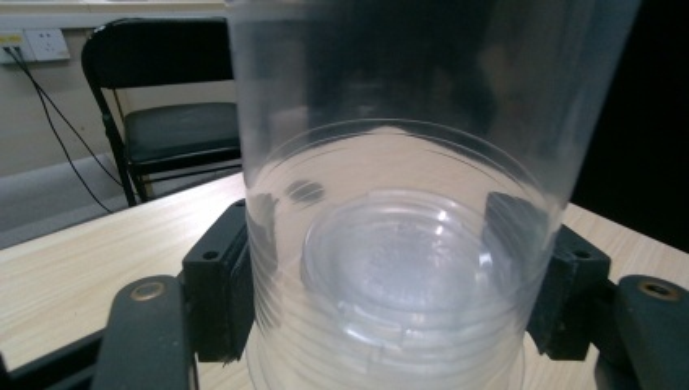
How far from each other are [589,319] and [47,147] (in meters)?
1.47

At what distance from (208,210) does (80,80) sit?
1.06 m

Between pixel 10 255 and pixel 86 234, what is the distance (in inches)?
2.26

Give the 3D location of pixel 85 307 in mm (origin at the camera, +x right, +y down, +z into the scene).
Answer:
(-204, 88, 275)

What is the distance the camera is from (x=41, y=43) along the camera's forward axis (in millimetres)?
994

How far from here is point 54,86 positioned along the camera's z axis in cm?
106.6

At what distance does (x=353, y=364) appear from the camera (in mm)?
68

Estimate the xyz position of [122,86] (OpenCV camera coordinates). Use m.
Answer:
(-0.535, -0.261, 0.843)

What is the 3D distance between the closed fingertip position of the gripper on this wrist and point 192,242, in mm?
281

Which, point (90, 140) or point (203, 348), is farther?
point (90, 140)

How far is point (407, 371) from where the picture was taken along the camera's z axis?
0.07 meters

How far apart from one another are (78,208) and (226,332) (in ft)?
4.64

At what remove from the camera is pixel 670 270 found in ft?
1.14

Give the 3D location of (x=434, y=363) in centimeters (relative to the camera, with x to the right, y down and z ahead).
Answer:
(1.7, 3.2, 6.6)

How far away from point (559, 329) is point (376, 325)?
0.04 m

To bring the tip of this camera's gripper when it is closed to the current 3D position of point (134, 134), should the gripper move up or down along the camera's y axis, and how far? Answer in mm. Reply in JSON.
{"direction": "up", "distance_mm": 185}

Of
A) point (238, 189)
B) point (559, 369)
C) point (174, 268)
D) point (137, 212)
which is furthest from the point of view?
point (238, 189)

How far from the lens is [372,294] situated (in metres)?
0.07

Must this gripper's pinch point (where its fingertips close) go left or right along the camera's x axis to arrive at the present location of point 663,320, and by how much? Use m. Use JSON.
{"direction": "right", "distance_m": 0.041}

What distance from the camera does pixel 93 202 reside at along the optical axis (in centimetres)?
122.2

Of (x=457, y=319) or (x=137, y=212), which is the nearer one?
(x=457, y=319)

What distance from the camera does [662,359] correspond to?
49 mm

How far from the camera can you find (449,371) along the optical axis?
6.7 centimetres

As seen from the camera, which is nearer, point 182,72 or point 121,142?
point 182,72

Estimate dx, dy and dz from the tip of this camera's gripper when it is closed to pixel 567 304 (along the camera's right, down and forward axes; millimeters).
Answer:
(35, 15, -43)

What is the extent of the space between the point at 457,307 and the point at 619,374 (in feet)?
0.10

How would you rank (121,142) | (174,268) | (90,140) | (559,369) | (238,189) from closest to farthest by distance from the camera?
(559,369), (174,268), (238,189), (121,142), (90,140)
